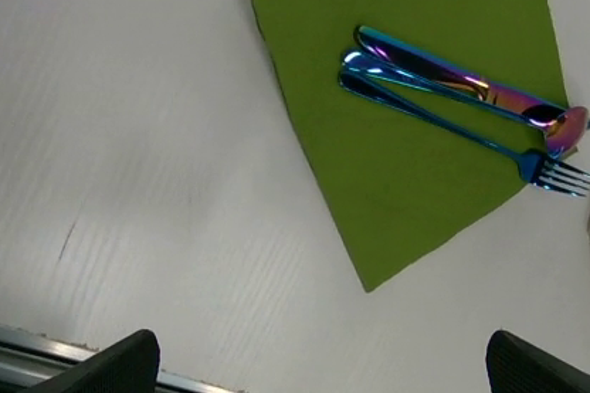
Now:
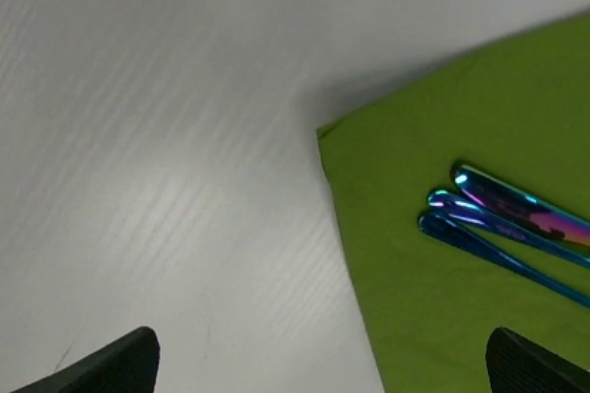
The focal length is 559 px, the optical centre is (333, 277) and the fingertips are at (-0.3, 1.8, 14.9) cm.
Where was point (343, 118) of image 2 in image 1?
out of view
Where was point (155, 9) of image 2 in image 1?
out of view
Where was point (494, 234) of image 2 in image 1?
[399, 87]
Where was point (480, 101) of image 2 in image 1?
out of view
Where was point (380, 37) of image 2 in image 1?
out of view
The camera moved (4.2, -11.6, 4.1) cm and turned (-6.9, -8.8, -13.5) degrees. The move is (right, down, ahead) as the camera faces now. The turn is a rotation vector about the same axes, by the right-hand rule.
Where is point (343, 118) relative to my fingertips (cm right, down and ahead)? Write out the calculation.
Match in image 1: out of view, so can't triangulate
Depth ≈ 22.4 cm
Right of the camera = (x − centre x) × depth ÷ focal length = (343 − 333) × 22.4 ÷ 559 = 0.4 cm
Down from the camera = (y − centre y) × depth ÷ focal length = (118 − 277) × 22.4 ÷ 559 = -6.4 cm
Offset = (right, down, depth) − fingertips = (0.4, -6.4, 22.4) − (-0.3, 1.8, 14.9) = (0.7, -8.2, 7.5) cm
Between the fingers? no
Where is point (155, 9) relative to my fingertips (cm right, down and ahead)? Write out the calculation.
Match in image 1: out of view, so can't triangulate
Depth ≈ 19.2 cm
Right of the camera = (x − centre x) × depth ÷ focal length = (155 − 333) × 19.2 ÷ 559 = -6.1 cm
Down from the camera = (y − centre y) × depth ÷ focal length = (9 − 277) × 19.2 ÷ 559 = -9.2 cm
Offset = (right, down, depth) − fingertips = (-6.1, -9.2, 19.2) − (-0.3, 1.8, 14.9) = (-5.8, -11.0, 4.3) cm
Between the fingers? no
